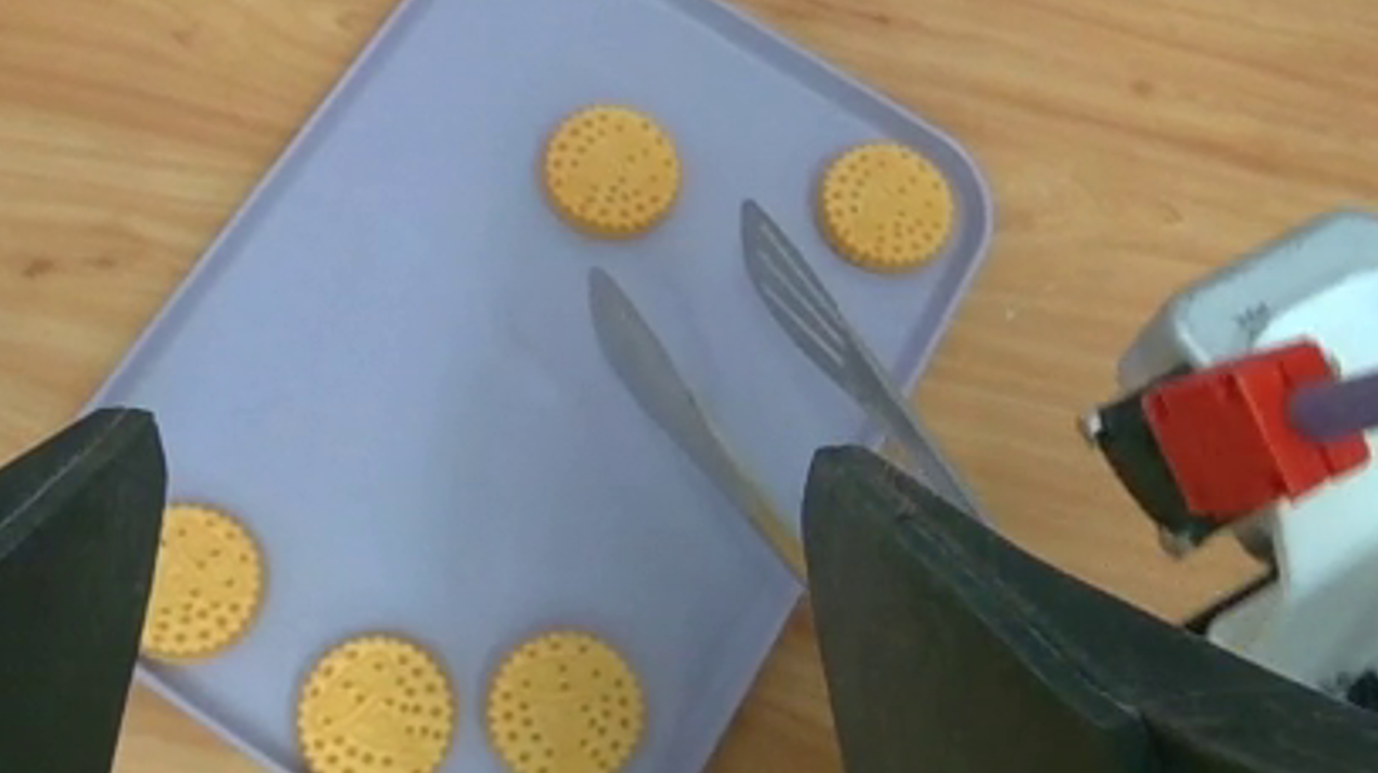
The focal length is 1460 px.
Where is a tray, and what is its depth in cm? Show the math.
Position in the image: (413, 369)
Endpoints: (223, 232), (775, 558)
Span in pixels = sqrt((775 - 223)^2 + (558 - 232)^2) = 641 px
Real span: about 21.3 cm
Depth = focal length * real span / span in pixels = 1460 * 21.3 / 641 = 48.5 cm
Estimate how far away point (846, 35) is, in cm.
54.9
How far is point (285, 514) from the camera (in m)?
0.46
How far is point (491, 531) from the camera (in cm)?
46.8
